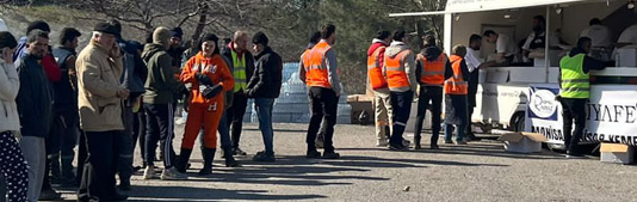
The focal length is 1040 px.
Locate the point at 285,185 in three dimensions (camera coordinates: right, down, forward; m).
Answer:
(-0.34, 0.87, 10.70)

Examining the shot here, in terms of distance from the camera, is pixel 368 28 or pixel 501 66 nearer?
pixel 501 66

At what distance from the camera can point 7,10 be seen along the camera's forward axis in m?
22.3

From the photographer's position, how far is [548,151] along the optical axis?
49.1 feet

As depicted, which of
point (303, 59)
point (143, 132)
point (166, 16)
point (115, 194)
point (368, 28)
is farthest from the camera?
point (368, 28)

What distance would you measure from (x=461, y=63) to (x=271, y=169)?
13.7 feet

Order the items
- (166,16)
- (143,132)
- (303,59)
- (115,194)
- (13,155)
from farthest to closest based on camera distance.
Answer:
(166,16) → (303,59) → (143,132) → (115,194) → (13,155)

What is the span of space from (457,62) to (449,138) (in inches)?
46.1

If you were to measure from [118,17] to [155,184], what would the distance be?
11.1 m

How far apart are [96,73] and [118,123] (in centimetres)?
50

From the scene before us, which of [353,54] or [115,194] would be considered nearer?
[115,194]

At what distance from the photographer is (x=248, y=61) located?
12.5 metres

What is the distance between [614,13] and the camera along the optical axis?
15149 millimetres

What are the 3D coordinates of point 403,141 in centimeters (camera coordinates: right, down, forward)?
(122, 58, 1481)

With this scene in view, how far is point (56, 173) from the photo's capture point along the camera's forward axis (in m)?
10.4

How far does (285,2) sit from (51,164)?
55.5 ft

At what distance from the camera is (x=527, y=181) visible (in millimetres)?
11257

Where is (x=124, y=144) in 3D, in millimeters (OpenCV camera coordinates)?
(-1748, 388, 9393)

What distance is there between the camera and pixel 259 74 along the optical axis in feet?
41.5

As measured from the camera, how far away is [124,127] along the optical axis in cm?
928

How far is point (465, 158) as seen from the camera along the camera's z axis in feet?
44.5

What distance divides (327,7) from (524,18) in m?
13.7

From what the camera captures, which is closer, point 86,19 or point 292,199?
point 292,199
